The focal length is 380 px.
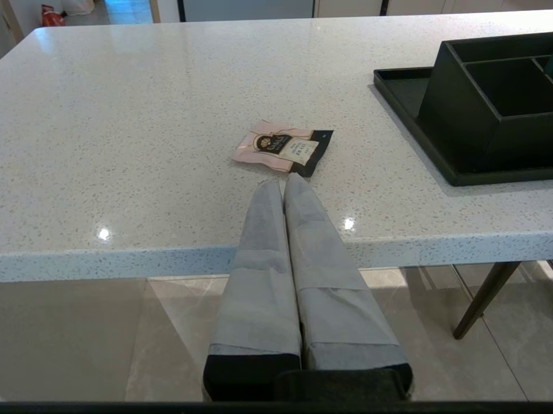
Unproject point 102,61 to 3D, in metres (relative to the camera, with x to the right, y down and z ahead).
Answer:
(-0.277, -0.232, 0.577)

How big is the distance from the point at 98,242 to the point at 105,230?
0.56 inches

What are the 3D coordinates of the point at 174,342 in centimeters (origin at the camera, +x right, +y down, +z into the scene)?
(-32.7, 43.2, 116.5)

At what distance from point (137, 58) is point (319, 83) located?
0.30m

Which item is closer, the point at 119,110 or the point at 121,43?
the point at 119,110

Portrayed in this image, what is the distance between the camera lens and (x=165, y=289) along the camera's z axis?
129.9 cm

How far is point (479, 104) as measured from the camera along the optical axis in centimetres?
36.7

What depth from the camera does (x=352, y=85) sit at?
0.54 meters

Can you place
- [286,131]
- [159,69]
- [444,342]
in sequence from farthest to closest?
[444,342] → [159,69] → [286,131]

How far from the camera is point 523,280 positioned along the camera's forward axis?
4.498 feet

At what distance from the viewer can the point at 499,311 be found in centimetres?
128.7

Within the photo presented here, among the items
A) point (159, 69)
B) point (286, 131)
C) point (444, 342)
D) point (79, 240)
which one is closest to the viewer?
point (79, 240)

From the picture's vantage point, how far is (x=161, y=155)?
0.40 meters

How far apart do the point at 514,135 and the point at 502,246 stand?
105 mm

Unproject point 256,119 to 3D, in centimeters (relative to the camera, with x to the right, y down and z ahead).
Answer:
(-2.6, -10.8, 46.1)

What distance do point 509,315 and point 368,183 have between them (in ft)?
3.88

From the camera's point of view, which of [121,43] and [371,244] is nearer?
[371,244]

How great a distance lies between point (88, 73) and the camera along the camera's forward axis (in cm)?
54.3

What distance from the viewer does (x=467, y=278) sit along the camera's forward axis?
1376 mm

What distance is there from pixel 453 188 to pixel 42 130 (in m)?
0.46

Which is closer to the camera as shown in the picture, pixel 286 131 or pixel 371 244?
pixel 371 244

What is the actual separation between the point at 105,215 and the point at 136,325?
920 mm

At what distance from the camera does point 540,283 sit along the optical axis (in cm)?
136.9
